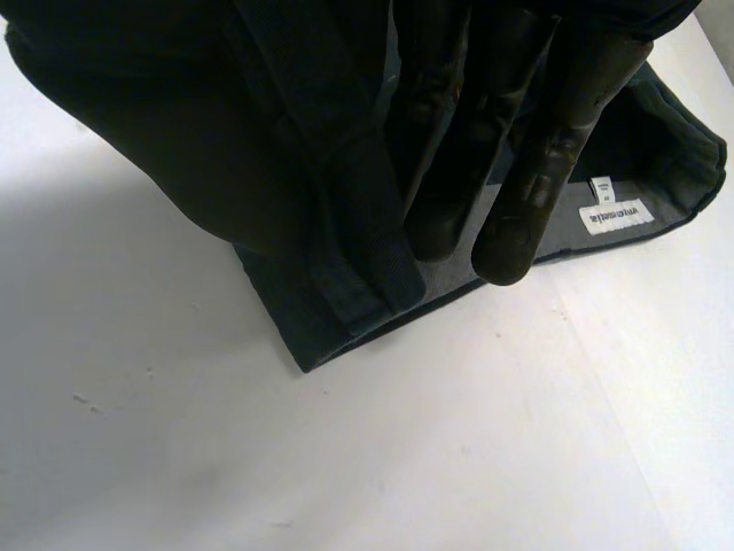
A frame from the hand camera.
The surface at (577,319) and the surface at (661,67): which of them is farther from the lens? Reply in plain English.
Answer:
Measured from the camera, the farther of the surface at (577,319) and the surface at (661,67) is the surface at (661,67).
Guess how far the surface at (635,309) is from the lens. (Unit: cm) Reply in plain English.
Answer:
The surface at (635,309) appears at a camera distance of 39.8 cm.
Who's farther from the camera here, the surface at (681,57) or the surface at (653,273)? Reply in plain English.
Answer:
Ranking the surface at (681,57) and the surface at (653,273) by depth, the farther comes out as the surface at (681,57).
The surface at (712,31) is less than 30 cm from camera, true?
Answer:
no
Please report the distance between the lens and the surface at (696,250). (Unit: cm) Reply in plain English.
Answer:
The distance between the lens and the surface at (696,250) is 44.8 cm.
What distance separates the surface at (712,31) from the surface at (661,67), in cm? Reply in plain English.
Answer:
The distance of the surface at (712,31) from the surface at (661,67) is about 15.7 cm.
